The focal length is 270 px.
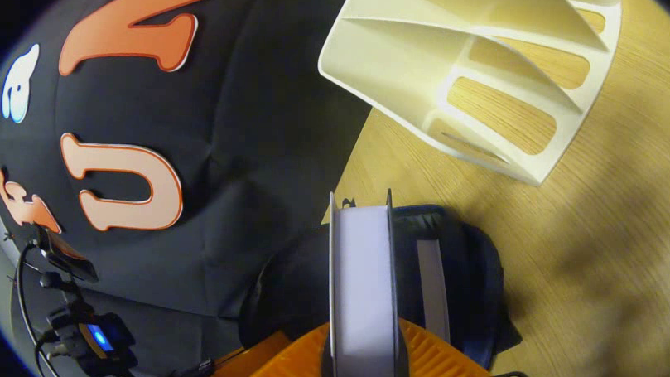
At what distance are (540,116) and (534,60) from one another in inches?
3.07

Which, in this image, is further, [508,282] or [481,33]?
[481,33]

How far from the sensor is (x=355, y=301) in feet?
0.375

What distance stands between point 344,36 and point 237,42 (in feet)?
0.659

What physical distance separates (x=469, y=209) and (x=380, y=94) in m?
0.181

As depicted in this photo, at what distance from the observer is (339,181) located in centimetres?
66.2

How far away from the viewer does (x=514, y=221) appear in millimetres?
202

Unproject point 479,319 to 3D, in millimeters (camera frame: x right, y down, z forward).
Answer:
(134, 137, 192)

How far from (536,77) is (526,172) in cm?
11.7

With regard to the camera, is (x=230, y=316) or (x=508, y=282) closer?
(x=508, y=282)

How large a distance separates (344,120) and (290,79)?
0.535 feet

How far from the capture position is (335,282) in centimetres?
12.2

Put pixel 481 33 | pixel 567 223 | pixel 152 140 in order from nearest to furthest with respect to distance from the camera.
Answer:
1. pixel 567 223
2. pixel 481 33
3. pixel 152 140

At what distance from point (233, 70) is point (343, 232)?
1.291ft

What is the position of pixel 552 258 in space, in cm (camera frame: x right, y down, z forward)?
(17.7, 6.1, 15.5)

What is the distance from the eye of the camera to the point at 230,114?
17.18 inches

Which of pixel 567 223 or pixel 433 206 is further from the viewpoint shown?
pixel 433 206

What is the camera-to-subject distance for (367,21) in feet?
0.831

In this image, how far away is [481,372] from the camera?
0.210ft

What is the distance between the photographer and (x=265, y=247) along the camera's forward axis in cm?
71.3

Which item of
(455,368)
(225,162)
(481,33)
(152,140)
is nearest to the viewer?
(455,368)

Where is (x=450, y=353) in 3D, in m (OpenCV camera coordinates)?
(0.048, 0.078, 0.083)

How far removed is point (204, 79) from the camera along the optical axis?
37.1 centimetres
